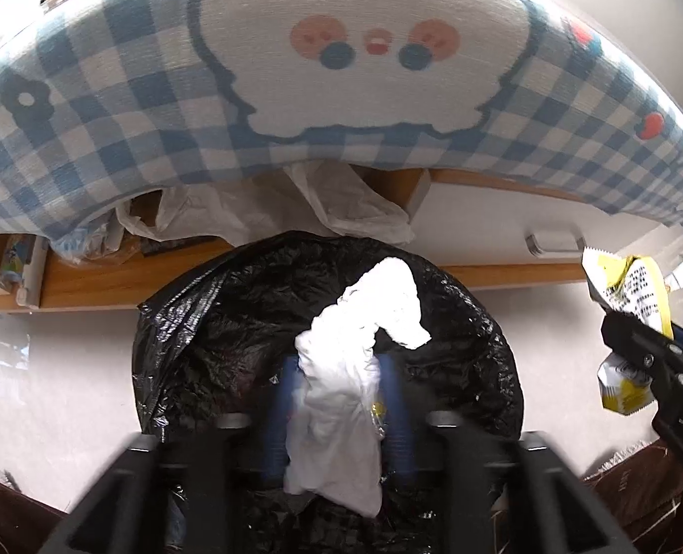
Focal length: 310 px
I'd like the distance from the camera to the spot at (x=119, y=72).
0.062 metres
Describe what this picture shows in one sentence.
A gripper holds a crumpled white tissue over a bin lined with a black plastic bag, beneath a blue and white checked cloth with a cartoon face, while a second dark gripper on the right holds a yellow and white wrapper.
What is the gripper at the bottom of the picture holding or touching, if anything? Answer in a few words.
A crumpled white tissue
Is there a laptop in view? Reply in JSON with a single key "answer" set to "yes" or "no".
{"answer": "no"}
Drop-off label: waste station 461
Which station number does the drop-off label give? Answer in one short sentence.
The label gives station number 461.
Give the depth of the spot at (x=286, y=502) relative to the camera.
0.250 metres
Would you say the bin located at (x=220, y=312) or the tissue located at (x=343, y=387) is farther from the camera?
The bin
